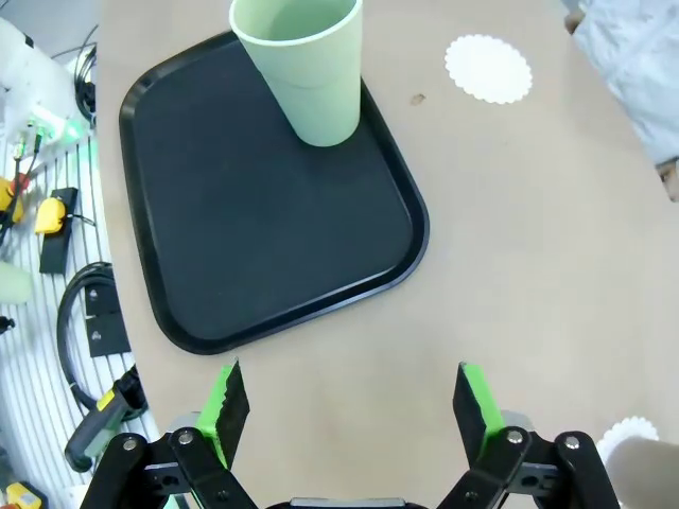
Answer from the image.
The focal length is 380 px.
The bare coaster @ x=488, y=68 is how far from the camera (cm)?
35.3cm
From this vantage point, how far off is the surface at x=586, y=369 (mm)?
296mm
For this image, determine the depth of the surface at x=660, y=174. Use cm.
33.0cm
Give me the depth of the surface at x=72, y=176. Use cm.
54.6cm
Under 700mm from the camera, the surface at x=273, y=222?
Yes
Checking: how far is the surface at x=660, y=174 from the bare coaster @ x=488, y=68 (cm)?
24.1cm
